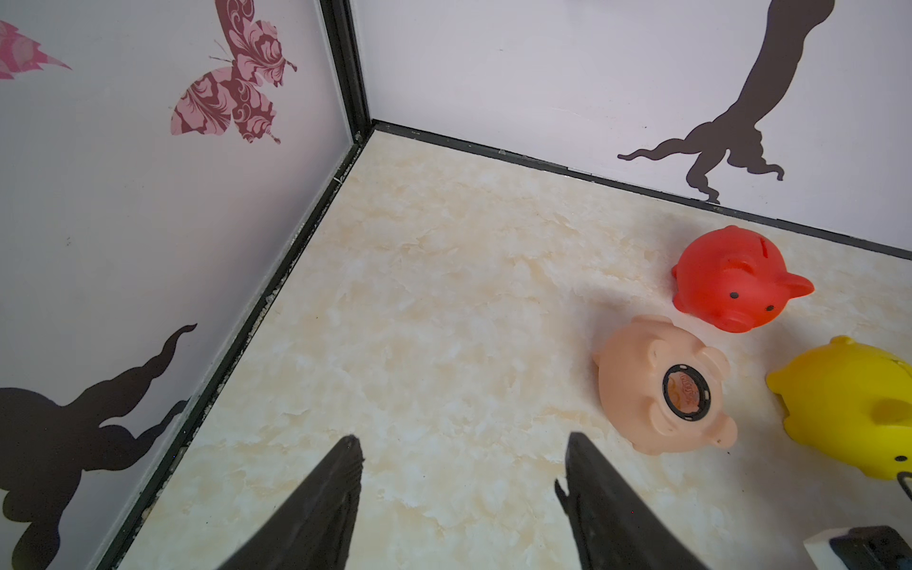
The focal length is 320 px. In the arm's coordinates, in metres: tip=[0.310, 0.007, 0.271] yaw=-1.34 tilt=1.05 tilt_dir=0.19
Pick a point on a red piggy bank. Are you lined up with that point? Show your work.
Red piggy bank: at (736, 283)
Where the gripper would land, going straight down: (442, 483)
Error right in the image: about 0.316 m
Error up in the image: about 0.170 m
Image right, in the arm's axes = (cos(yaw), sin(yaw)) = (cos(-1.34), sin(-1.34)) = (0.229, -0.973)
Image up, in the arm's axes = (-sin(yaw), cos(yaw)) = (0.973, 0.229)
Move = error right * image right + error up * image up = 0.316 * (0.229, -0.973) + 0.170 * (0.973, 0.229) = (0.238, -0.269) m
Goal = tip + move = (0.310, 0.007) + (0.238, -0.269) = (0.548, -0.262) m
Distance to move = sqrt(0.238^2 + (-0.269)^2) = 0.359 m
Lined up (within 0.02 m)? 0.359 >= 0.02, so no
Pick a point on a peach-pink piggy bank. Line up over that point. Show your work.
Peach-pink piggy bank: at (663, 375)
Where the gripper would land, going straight down: (442, 483)
Error right in the image: about 0.191 m
Error up in the image: about 0.073 m
Image right, in the arm's axes = (cos(yaw), sin(yaw)) = (cos(-1.34), sin(-1.34)) = (0.229, -0.973)
Image up, in the arm's axes = (-sin(yaw), cos(yaw)) = (0.973, 0.229)
Move = error right * image right + error up * image up = 0.191 * (0.229, -0.973) + 0.073 * (0.973, 0.229) = (0.115, -0.169) m
Goal = tip + move = (0.310, 0.007) + (0.115, -0.169) = (0.425, -0.162) m
Distance to move = sqrt(0.115^2 + (-0.169)^2) = 0.204 m
Lined up to begin with (within 0.02 m)? 0.204 >= 0.02, so no
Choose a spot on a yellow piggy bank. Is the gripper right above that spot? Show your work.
Yellow piggy bank: at (834, 378)
Where the gripper would land, going straight down: (442, 483)
Error right in the image: about 0.389 m
Error up in the image: about 0.079 m
Image right, in the arm's axes = (cos(yaw), sin(yaw)) = (cos(-1.34), sin(-1.34)) = (0.229, -0.973)
Image up, in the arm's axes = (-sin(yaw), cos(yaw)) = (0.973, 0.229)
Move = error right * image right + error up * image up = 0.389 * (0.229, -0.973) + 0.079 * (0.973, 0.229) = (0.166, -0.360) m
Goal = tip + move = (0.310, 0.007) + (0.166, -0.360) = (0.476, -0.353) m
Distance to move = sqrt(0.166^2 + (-0.360)^2) = 0.396 m
Lined up (within 0.02 m)? 0.396 >= 0.02, so no
